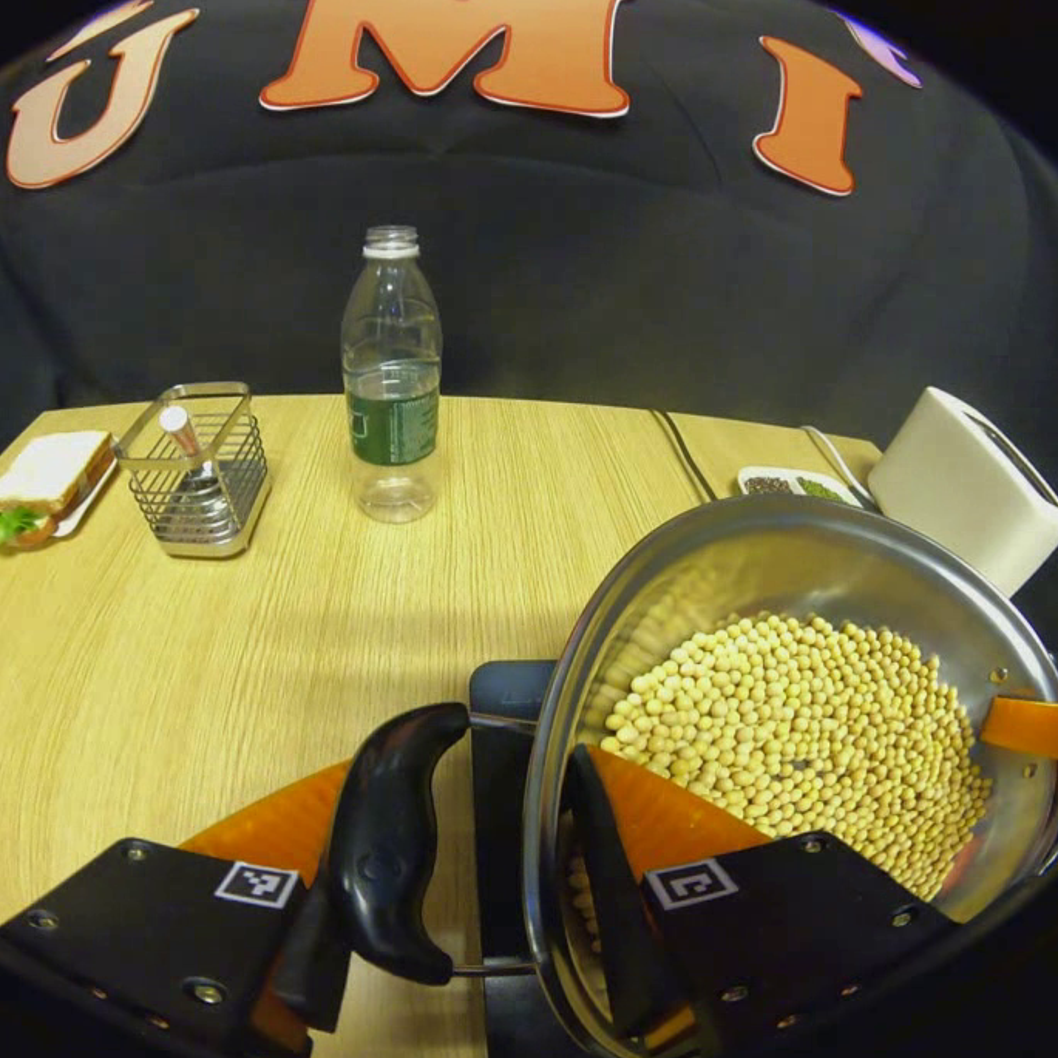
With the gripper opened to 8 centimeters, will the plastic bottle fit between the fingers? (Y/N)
Y.
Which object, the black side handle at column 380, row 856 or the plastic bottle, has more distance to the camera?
The plastic bottle.
